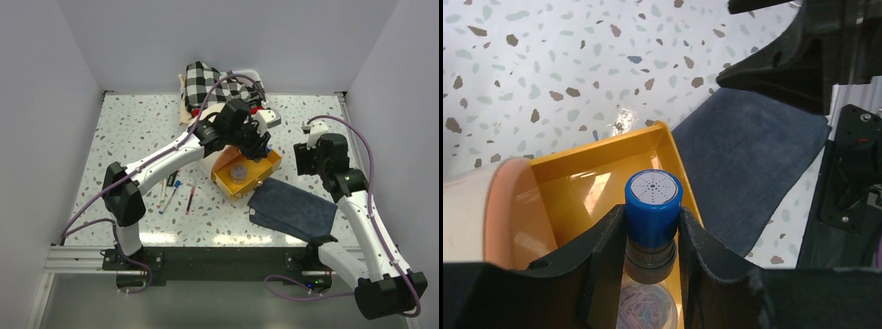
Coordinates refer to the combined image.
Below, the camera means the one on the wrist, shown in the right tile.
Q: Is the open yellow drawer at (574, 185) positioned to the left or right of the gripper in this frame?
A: Left
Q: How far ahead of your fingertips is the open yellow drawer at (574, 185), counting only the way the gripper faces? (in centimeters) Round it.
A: About 8 cm
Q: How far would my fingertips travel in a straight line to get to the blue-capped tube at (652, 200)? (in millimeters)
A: About 32 mm
